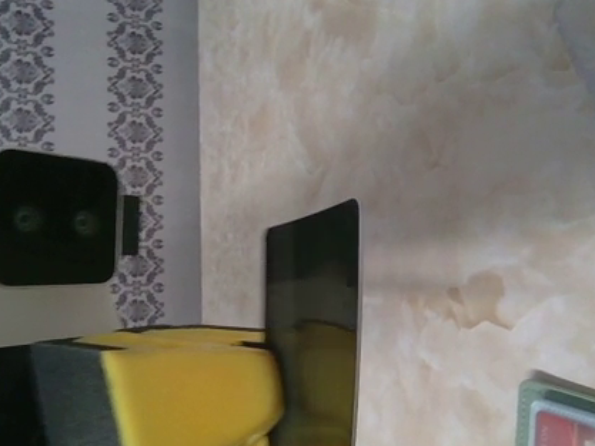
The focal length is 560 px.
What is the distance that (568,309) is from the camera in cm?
21.1

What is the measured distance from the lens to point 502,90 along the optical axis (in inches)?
9.86

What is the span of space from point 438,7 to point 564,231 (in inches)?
5.68

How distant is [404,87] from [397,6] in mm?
49

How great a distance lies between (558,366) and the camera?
0.21 metres

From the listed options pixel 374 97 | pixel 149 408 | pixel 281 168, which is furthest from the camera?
pixel 281 168

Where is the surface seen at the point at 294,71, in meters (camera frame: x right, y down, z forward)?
(-0.001, -0.121, 0.466)

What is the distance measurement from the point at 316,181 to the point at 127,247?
23.4 centimetres

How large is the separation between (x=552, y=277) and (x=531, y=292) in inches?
0.52

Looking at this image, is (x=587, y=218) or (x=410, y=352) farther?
(x=410, y=352)

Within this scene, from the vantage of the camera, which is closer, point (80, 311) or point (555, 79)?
point (80, 311)

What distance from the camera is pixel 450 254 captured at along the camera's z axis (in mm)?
279

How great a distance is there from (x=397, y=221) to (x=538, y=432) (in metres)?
0.14

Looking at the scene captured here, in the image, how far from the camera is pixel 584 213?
0.21m

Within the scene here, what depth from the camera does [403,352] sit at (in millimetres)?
315

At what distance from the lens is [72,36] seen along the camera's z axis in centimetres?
75.8

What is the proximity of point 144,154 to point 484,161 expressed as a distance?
600mm

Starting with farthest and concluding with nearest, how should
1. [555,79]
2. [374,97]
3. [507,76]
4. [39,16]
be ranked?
[39,16]
[374,97]
[507,76]
[555,79]

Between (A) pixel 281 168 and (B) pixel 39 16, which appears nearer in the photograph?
(A) pixel 281 168

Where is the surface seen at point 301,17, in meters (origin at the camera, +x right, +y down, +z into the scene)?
(0.005, -0.161, 0.456)

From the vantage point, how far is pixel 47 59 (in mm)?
744

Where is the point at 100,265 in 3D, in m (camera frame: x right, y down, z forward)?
(-0.066, 0.015, 0.195)

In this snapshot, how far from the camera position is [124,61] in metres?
0.78
